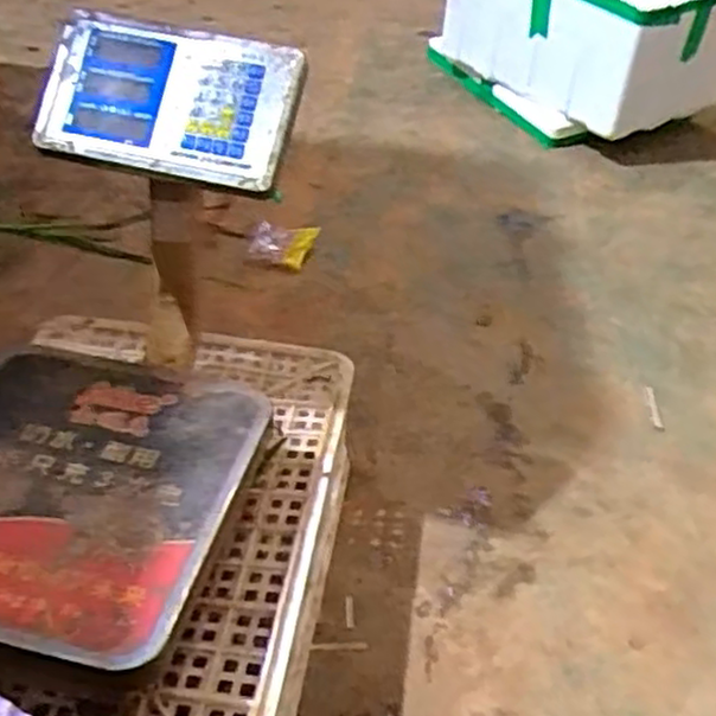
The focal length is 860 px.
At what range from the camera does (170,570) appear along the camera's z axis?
2.251 ft

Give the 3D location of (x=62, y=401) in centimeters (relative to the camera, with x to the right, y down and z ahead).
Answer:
(-28.3, 4.1, 82.5)

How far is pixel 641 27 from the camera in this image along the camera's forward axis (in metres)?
1.643

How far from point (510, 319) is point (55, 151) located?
2.652ft

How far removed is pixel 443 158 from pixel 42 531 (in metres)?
1.248

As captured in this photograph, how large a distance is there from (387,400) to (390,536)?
24.0 centimetres

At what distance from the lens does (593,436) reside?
1224 millimetres

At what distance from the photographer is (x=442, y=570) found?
3.340 feet

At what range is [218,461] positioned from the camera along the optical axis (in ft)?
2.558

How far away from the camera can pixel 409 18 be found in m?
2.190

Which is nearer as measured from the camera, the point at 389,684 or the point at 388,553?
the point at 389,684

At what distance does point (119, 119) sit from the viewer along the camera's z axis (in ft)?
2.575

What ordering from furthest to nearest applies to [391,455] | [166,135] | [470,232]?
[470,232], [391,455], [166,135]

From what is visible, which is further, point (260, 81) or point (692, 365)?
point (692, 365)

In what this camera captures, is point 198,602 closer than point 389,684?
Yes

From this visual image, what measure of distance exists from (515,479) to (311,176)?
2.511 ft

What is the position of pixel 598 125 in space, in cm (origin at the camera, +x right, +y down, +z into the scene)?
(52.1, -50.6, 185.8)

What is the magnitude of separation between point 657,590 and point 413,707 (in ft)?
1.086

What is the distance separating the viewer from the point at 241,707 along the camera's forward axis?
70.7cm

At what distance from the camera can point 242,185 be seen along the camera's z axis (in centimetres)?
77.3

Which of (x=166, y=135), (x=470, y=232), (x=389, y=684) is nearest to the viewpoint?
(x=166, y=135)

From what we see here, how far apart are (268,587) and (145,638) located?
0.551 ft

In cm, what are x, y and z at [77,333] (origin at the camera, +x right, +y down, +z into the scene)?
(-33.5, -2.9, 103.1)
